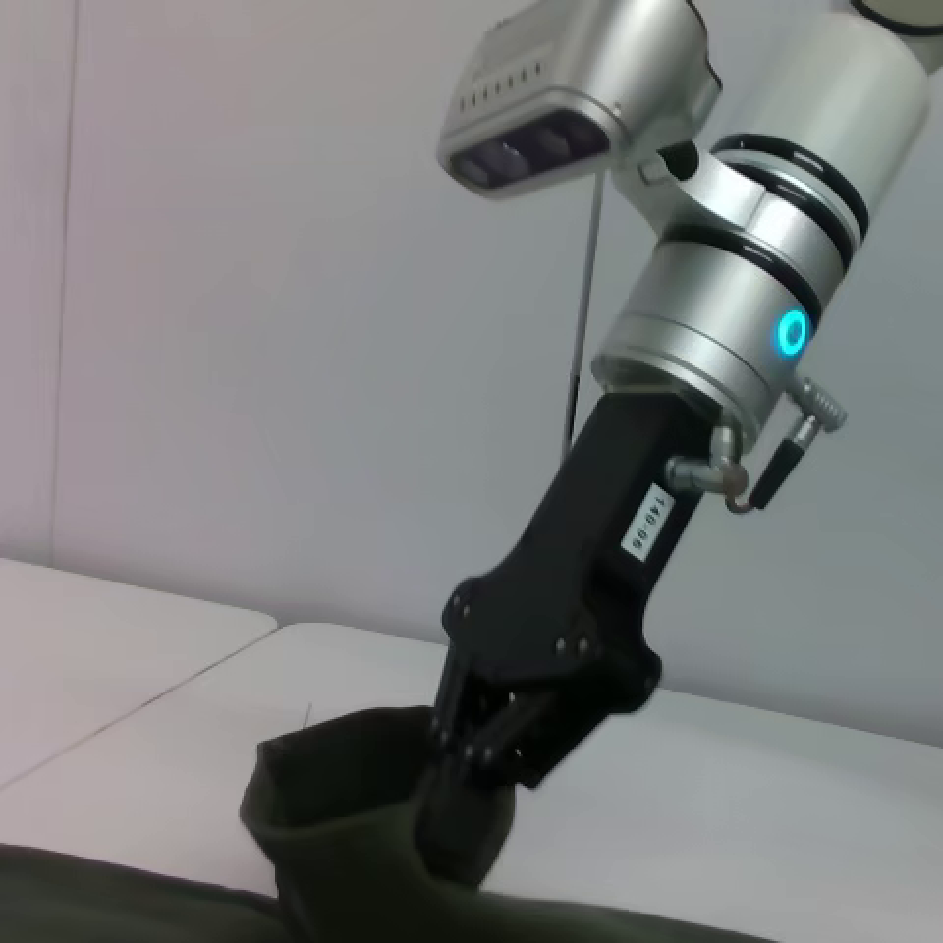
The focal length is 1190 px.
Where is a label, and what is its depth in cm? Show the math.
Position in the image: (643, 531)
Opposite edges: (632, 554), (663, 492)
Span in the image = √((663 − 632)² + (554 − 492)²) = 69 px
Real span ≈ 2.2 cm
Distance = focal length × real span / span in the image = 1190 × 2.2 / 69 = 37.9 cm
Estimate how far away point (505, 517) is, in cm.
83.2
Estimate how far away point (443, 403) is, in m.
0.826
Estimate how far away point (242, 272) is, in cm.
83.6
